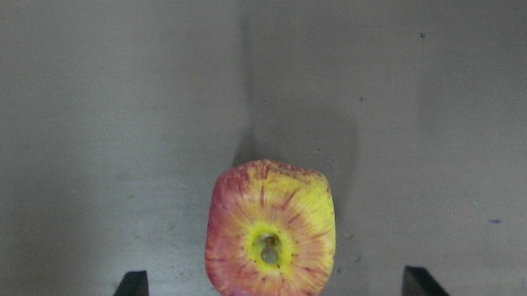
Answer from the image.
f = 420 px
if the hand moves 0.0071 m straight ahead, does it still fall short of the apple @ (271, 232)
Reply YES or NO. YES
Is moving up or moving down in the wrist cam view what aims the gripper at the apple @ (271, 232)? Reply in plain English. Aiming the end effector at the apple @ (271, 232) requires, in the camera image, a move up.
